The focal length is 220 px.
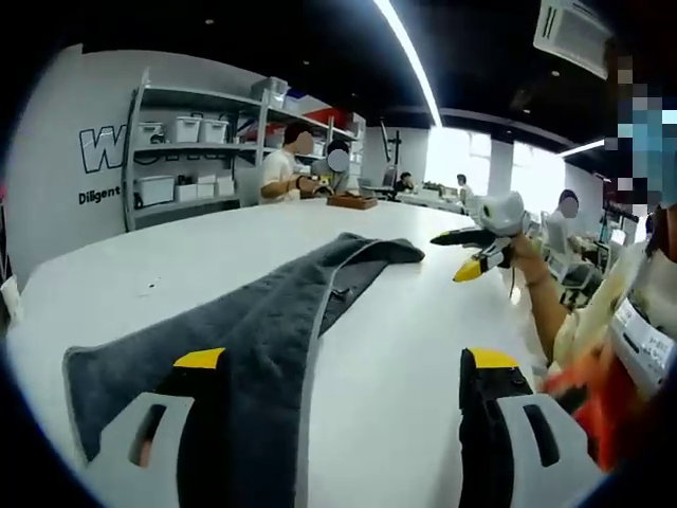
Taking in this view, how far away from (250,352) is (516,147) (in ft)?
22.09

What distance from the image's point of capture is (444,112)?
13.527 ft

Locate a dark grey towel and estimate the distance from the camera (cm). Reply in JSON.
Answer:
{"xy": [264, 328], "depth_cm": 23.7}

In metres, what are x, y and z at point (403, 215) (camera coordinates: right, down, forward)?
(0.347, -0.219, 1.249)

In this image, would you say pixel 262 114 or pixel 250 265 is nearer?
pixel 250 265

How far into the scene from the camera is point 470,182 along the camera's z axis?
4981mm

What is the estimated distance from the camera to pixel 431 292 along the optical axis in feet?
1.27

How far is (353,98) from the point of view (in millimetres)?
4009

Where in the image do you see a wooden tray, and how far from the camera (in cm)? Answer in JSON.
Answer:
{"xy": [351, 201], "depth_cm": 132.5}

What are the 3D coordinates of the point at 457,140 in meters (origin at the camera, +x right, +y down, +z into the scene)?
(3.037, -3.009, 4.856)

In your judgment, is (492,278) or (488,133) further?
(488,133)

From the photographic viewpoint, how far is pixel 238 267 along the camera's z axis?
42.0cm

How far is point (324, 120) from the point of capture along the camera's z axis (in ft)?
13.84

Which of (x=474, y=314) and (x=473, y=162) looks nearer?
(x=474, y=314)

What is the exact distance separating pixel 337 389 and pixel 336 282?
0.20m

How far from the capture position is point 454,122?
4.62 meters

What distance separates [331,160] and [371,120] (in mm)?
4364

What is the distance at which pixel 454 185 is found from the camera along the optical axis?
5.20 m

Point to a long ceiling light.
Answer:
[408, 48]

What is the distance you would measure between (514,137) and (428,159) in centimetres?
261.4
